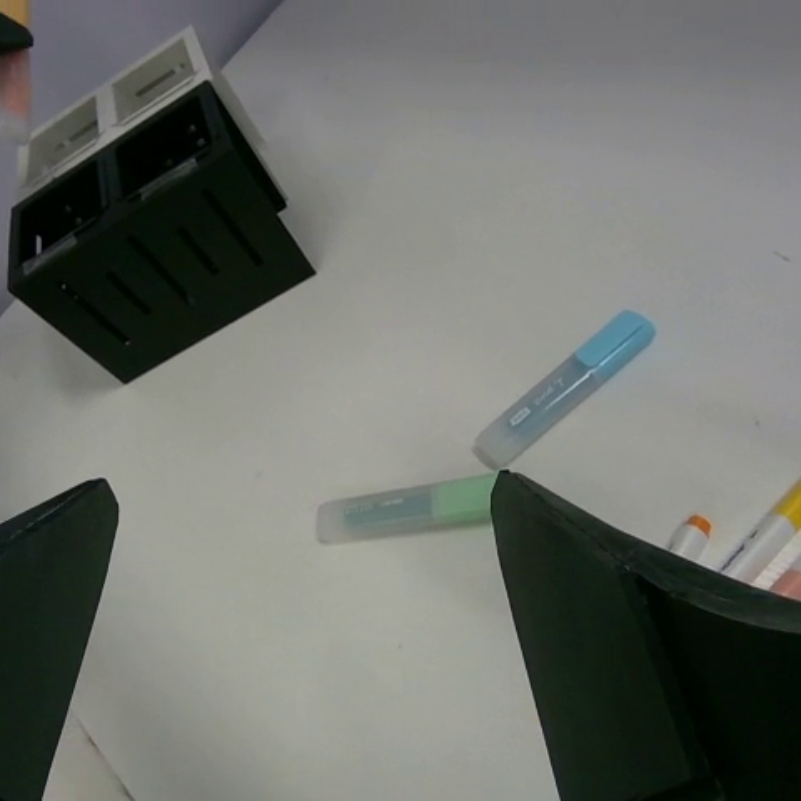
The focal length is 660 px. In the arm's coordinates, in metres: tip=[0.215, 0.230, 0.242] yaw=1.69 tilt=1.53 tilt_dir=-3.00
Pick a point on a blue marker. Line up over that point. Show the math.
Blue marker: pixel (628, 334)
Spot straight below the gripper: (512, 702)
Offset right in the image ≈ 0.100 m
Offset up in the image ≈ 0.173 m
Image right, in the arm's axes = (cos(yaw), sin(yaw)) = (cos(1.69), sin(1.69)) = (-0.119, 0.993)
Image up, in the arm's axes = (-sin(yaw), cos(yaw)) = (-0.993, -0.119)
Move = offset right × image right + offset up × image up = 0.100 × (-0.119, 0.993) + 0.173 × (-0.993, -0.119) = (-0.184, 0.079) m
Target = tip + move = (0.215, 0.230) + (-0.184, 0.079) = (0.031, 0.309) m
Length of the move = √((-0.184)² + 0.079²) = 0.200 m
Lined up before the move (within 0.02 m)? 0.200 ≥ 0.02, so no
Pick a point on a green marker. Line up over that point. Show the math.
Green marker: pixel (446, 504)
Spot straight below the gripper: (512, 702)
Offset right in the image ≈ -0.014 m
Offset up in the image ≈ 0.098 m
Image right, in the arm's axes = (cos(yaw), sin(yaw)) = (cos(1.69), sin(1.69)) = (-0.119, 0.993)
Image up, in the arm's axes = (-sin(yaw), cos(yaw)) = (-0.993, -0.119)
Move = offset right × image right + offset up × image up = -0.014 × (-0.119, 0.993) + 0.098 × (-0.993, -0.119) = (-0.096, -0.026) m
Target = tip + move = (0.215, 0.230) + (-0.096, -0.026) = (0.119, 0.204) m
Length of the move = √((-0.096)² + (-0.026)²) = 0.099 m
Lined up before the move (within 0.02 m)? 0.099 ≥ 0.02, so no
